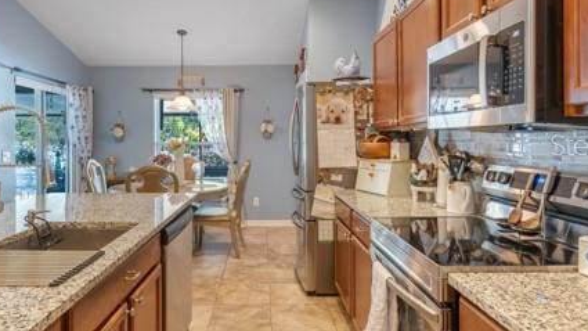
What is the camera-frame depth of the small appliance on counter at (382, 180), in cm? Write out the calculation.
Edges: (356, 178), (409, 178)
True size across the line of sight: about 35.3 cm
Size in the image = 409 - 356 = 53 px
Focal length: about 420 px
Depth = focal length * true size / size in the image = 420 * 35.3 / 53 = 279.7 cm
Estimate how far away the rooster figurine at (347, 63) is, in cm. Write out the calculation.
Edges: (354, 50), (354, 77)
True size across the line of sight: about 21.2 cm
Size in the image = 77 - 50 = 27 px
Depth = focal length * true size / size in the image = 420 * 21.2 / 27 = 329.8 cm
